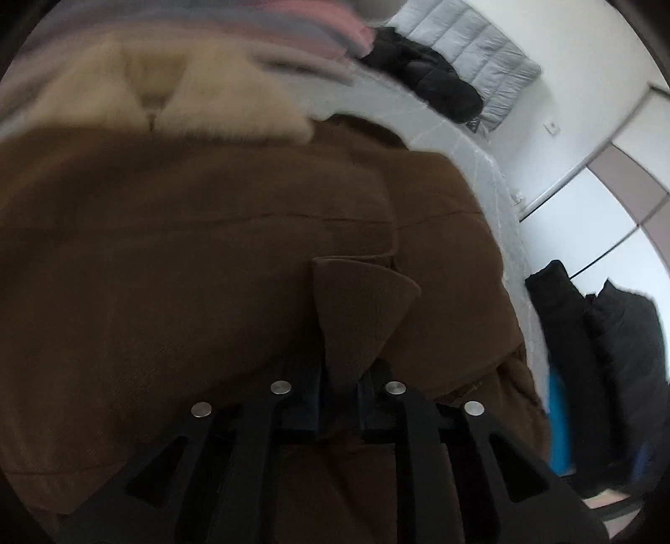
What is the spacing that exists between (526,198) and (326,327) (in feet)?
6.530

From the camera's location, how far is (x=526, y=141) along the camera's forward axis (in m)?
1.122

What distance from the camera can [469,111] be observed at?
0.764 meters

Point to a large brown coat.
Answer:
[189,260]

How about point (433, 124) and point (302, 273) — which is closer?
point (302, 273)

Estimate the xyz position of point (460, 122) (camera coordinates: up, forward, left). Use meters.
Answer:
(0.605, 0.808, -0.505)

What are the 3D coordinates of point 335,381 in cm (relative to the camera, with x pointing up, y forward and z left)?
(-3.8, 8.6, 0.0)

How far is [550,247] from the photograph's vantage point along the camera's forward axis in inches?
47.47

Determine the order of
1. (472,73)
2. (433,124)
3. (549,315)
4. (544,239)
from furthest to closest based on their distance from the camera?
(544,239), (472,73), (433,124), (549,315)

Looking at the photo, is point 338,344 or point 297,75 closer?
point 338,344

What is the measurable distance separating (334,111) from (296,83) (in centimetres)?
9.7

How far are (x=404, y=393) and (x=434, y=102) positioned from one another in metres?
1.006

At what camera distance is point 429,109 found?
634 mm

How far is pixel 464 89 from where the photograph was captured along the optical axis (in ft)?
2.277

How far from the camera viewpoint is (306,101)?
294 mm

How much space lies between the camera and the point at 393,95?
1.723 feet

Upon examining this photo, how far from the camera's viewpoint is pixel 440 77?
67.0 cm
